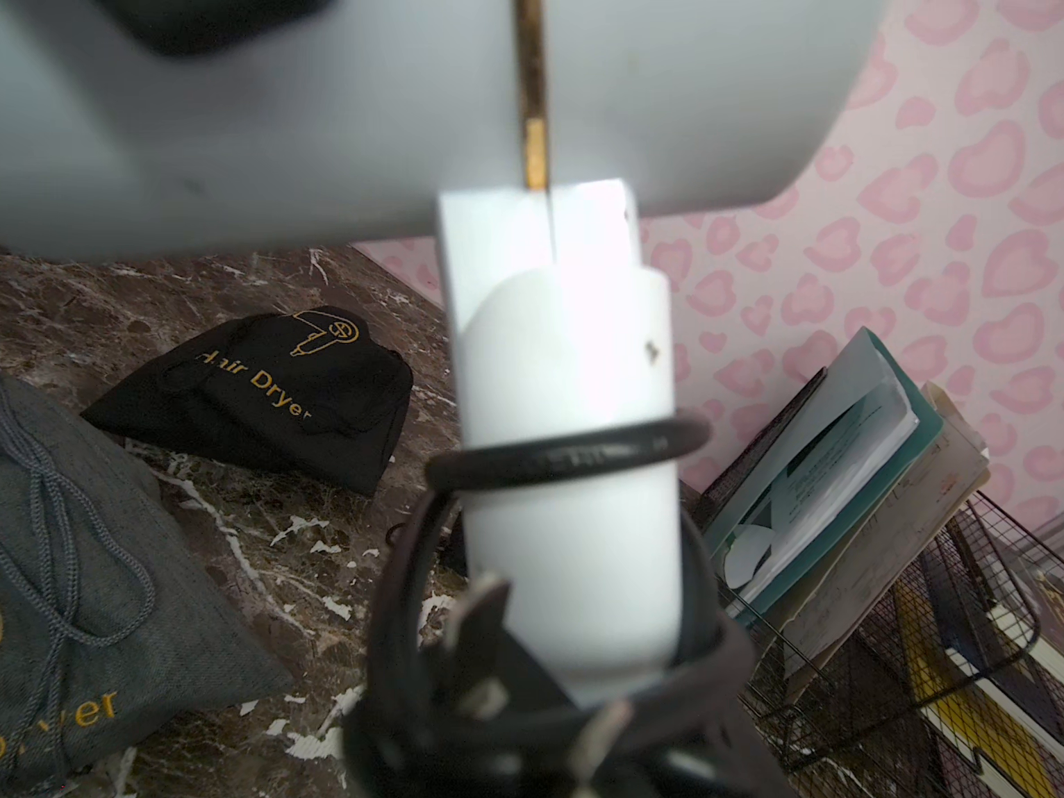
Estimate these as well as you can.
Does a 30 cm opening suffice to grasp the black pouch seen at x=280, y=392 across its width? yes
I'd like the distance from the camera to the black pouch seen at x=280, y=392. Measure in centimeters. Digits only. 36.4
